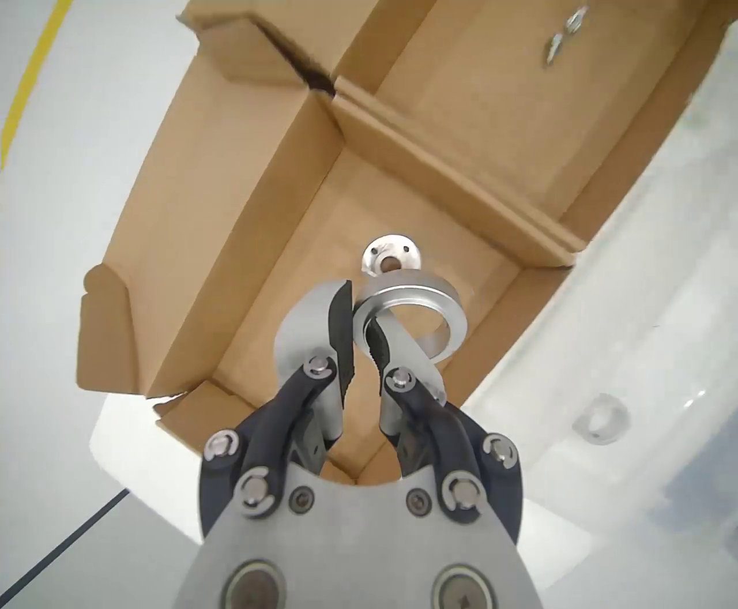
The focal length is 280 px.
Please verify whether the lens is less than 0.18 metres from the surface at (515, 427).
Answer: Nope.
How far is the surface at (239, 230) from where the picture was taken? A rough figure will do.
Answer: 0.22 metres.
How far into the scene is the surface at (514, 251), counting from the camera? A rough figure will do.
Answer: 0.23 metres.
Find the distance between the surface at (487, 264) and the camera. A rough figure will do.
Answer: 0.25 metres.
Give me the depth of the surface at (257, 227). A rough figure will do.
Answer: 0.24 metres.
Check: the surface at (189, 234) nearer than 0.18 metres to camera?
Answer: Nope.
Quick check: how far is the surface at (239, 230) from the surface at (487, 264)? A rough figure will do.
Answer: 0.22 metres.
How far from the camera would you say the surface at (431, 232) is? A rough figure will do.
Answer: 0.26 metres.
